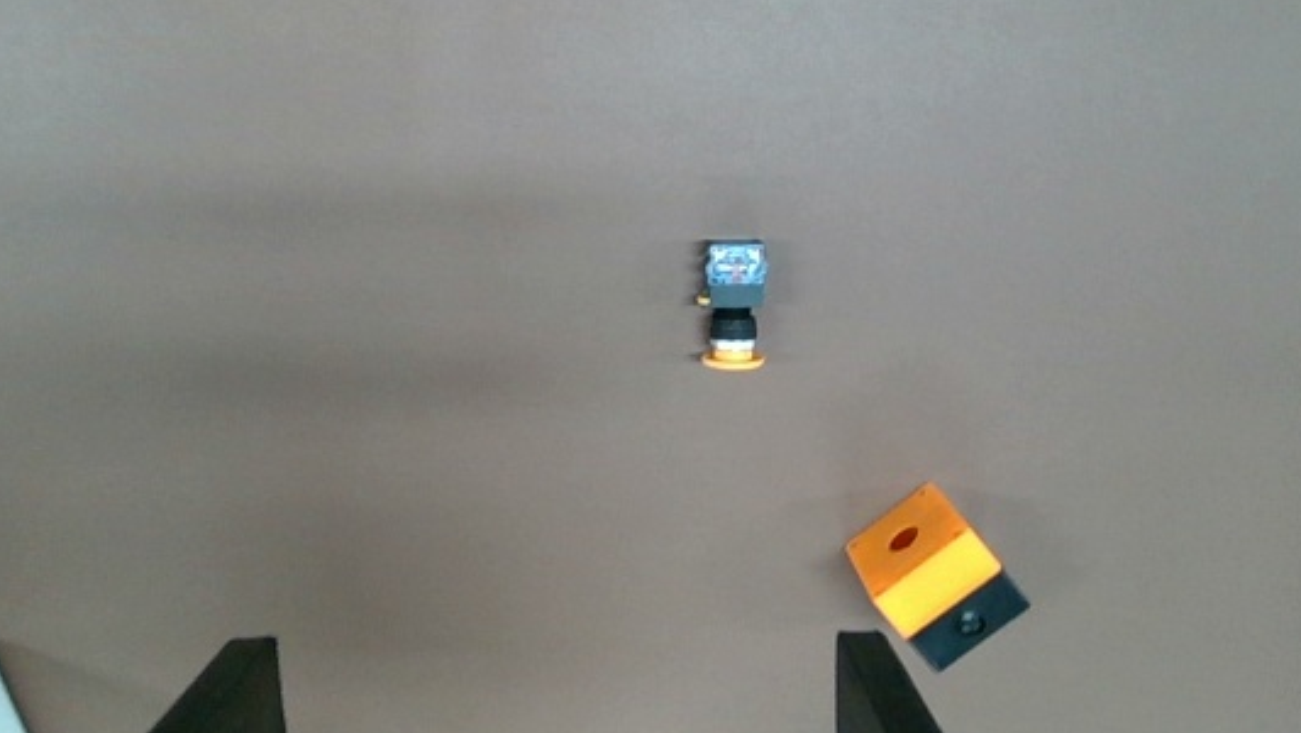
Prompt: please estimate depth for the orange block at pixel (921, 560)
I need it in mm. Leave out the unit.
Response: 557

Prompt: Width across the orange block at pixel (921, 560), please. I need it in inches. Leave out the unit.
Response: 2.8

